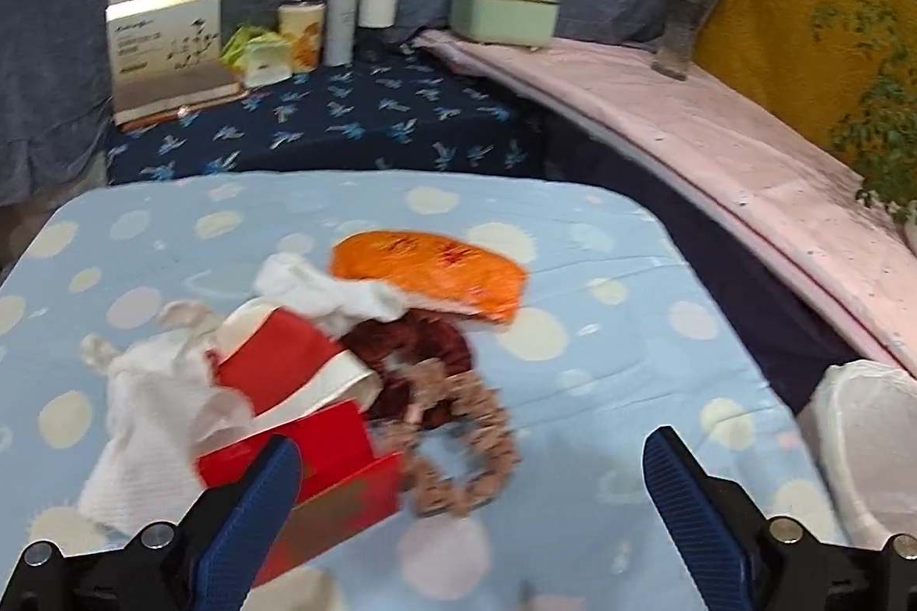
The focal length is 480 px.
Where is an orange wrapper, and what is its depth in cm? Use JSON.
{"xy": [429, 274], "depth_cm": 32.0}
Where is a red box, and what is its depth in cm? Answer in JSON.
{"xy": [327, 481], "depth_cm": 19.9}
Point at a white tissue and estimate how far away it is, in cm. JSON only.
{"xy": [148, 417], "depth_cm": 20.3}
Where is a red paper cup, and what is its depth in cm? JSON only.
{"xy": [280, 362], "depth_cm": 24.1}
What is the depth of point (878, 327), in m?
0.369
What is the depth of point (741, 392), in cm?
32.0
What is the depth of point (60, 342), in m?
0.261
